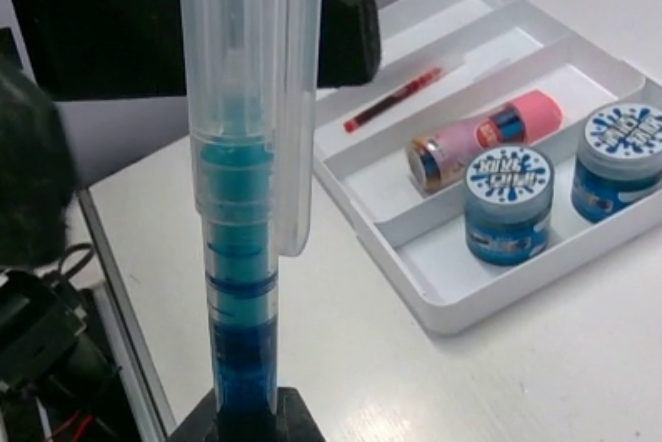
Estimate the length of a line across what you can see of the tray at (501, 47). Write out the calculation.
True size ≈ 27.5 cm
Edges: (346, 213), (621, 62)
Apparent size = √((621 - 346)² + (213 - 62)²) = 314 px
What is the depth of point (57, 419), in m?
0.54
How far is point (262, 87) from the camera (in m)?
0.07
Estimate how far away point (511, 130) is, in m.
0.54
